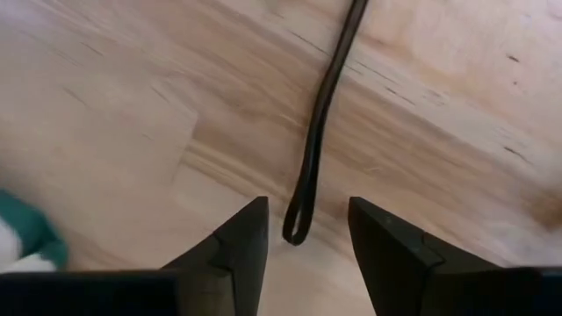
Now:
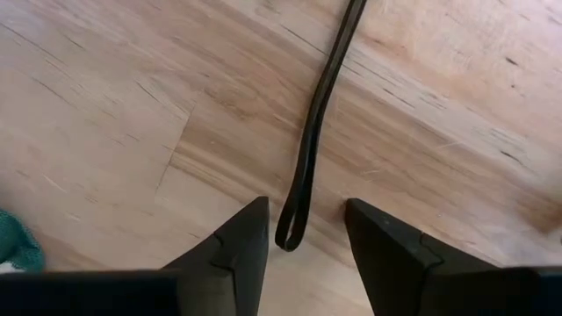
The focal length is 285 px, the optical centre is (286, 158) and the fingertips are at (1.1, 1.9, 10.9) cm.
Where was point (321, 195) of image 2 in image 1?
[326, 192]
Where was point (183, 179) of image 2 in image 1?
[193, 176]
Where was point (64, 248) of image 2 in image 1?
[84, 241]
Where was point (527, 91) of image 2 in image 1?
[529, 87]
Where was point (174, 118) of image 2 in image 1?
[184, 118]
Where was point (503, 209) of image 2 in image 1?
[507, 205]
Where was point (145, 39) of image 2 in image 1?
[156, 44]
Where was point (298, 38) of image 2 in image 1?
[302, 40]
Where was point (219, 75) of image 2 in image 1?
[227, 77]
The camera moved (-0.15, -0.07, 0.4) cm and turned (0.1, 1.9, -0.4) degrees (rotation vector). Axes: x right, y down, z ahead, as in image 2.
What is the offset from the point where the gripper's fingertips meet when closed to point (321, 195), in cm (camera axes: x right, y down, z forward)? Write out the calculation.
Same point in image 1: (326, 192)
Lens distortion: small
Without the rotation = (326, 192) rotated by (-0.1, -1.9, 0.4) degrees = (316, 193)
Parallax in x = 316 - 321 = -5 px, too small to triangulate
Depth: about 10.9 cm
Right of the camera = (x - centre x) * depth / focal length = (321 - 286) * 10.9 / 285 = 1.3 cm
Down from the camera = (y - centre y) * depth / focal length = (195 - 158) * 10.9 / 285 = 1.4 cm
From the fingertips = (right, down, depth) - fingertips = (1.3, 1.4, 10.9) - (1.1, 1.9, 10.9) = (0.2, -0.5, 0.0) cm
Would the fingertips close on that exact spot? yes
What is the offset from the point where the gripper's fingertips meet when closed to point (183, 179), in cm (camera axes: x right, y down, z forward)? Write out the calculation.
Same point in image 1: (193, 176)
Lens distortion: small
Without the rotation = (193, 176) rotated by (-0.1, -1.9, 0.4) degrees = (182, 176)
Parallax in y = 176 - 179 = -3 px, too small to triangulate
Depth: about 10.8 cm
Right of the camera = (x - centre x) * depth / focal length = (183 - 286) * 10.8 / 285 = -3.9 cm
Down from the camera = (y - centre y) * depth / focal length = (179 - 158) * 10.8 / 285 = 0.8 cm
From the fingertips = (right, down, depth) - fingertips = (-3.9, 0.8, 10.8) - (1.1, 1.9, 10.9) = (-5.0, -1.1, -0.1) cm
Would the fingertips close on that exact spot? maybe
